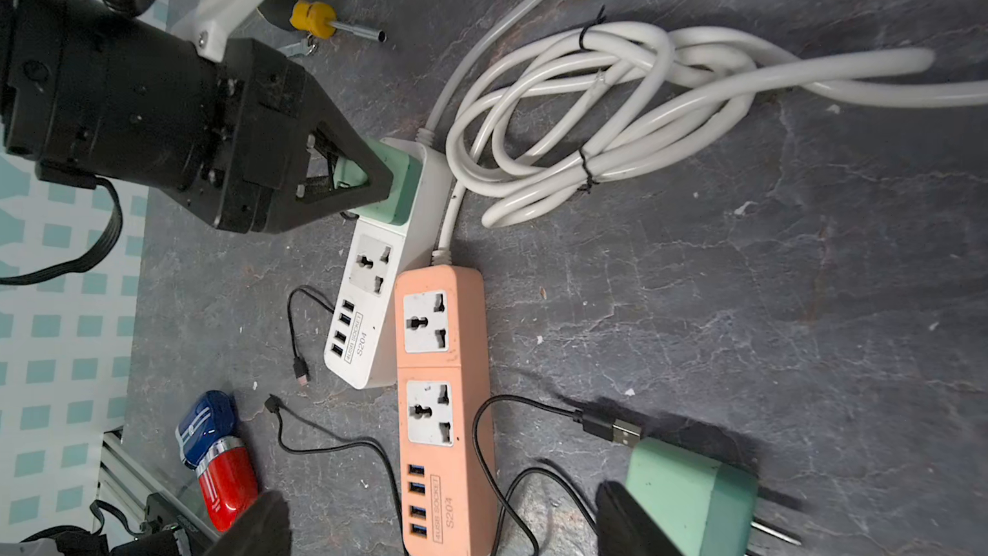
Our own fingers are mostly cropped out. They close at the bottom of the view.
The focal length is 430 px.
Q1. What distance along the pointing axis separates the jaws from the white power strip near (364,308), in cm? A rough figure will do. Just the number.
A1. 19

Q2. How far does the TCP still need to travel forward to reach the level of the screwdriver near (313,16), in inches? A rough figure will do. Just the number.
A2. 14

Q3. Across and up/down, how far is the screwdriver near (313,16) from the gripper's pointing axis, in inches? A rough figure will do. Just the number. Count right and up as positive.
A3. [-4, 4]

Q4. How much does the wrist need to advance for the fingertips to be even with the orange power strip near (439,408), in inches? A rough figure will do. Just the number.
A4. 5

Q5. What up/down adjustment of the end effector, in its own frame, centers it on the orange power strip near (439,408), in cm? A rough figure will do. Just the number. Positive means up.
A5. -9

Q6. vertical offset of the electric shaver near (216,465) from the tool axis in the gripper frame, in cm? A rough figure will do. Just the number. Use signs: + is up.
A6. -23

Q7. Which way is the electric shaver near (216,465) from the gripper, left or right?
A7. left

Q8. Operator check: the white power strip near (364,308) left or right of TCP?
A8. left

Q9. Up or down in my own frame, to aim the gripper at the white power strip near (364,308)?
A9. down

